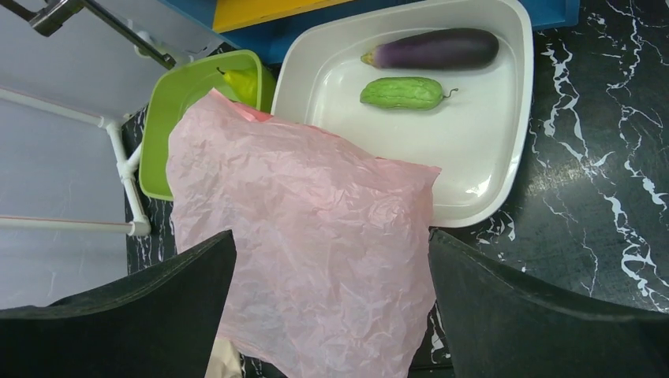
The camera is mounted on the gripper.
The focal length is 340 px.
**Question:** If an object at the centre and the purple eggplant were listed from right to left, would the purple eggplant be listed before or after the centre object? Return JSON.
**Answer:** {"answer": "before"}

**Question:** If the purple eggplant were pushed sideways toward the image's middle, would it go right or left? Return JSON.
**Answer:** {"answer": "left"}

